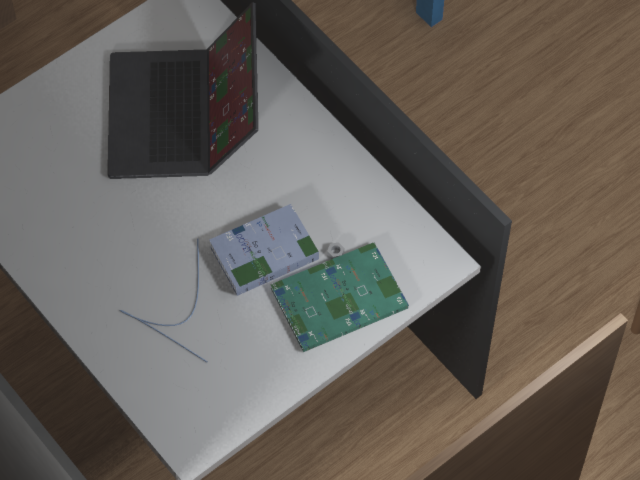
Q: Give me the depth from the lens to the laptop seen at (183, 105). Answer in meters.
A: approx. 4.22 m
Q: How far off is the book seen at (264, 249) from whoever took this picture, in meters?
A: approx. 4.01 m
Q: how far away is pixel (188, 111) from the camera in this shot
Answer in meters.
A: approx. 4.21 m
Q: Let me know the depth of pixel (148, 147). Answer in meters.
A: approx. 4.16 m
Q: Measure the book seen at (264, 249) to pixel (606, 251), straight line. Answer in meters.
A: approx. 1.21 m
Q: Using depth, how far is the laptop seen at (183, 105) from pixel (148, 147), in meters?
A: approx. 0.13 m
